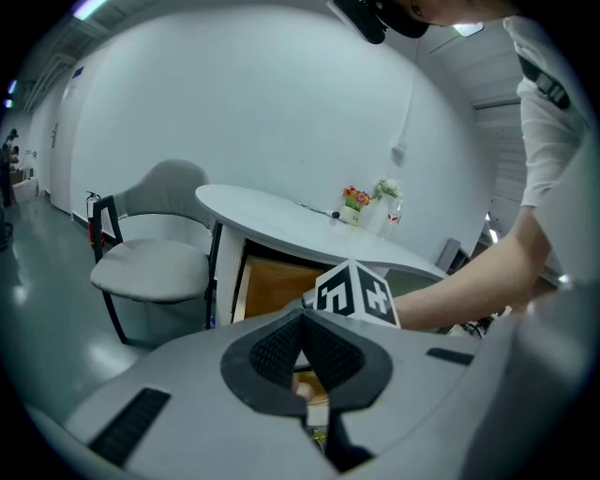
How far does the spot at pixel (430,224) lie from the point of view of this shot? About 93.7cm
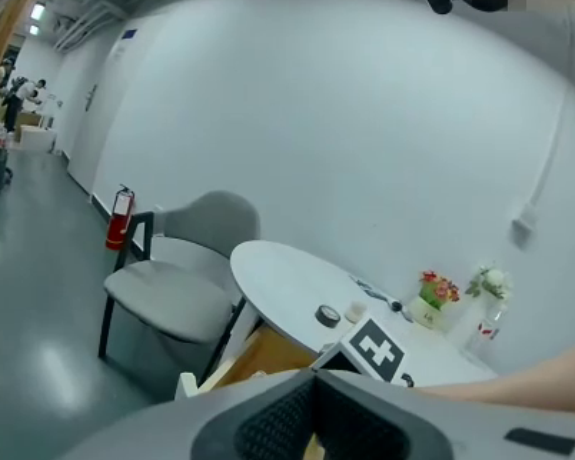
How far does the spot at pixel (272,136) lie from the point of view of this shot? About 103.1cm
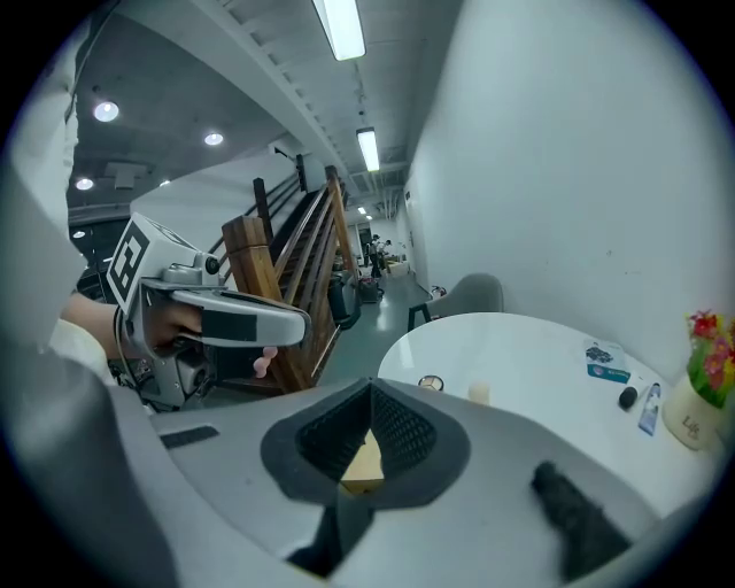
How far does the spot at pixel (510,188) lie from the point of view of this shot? About 55.0cm
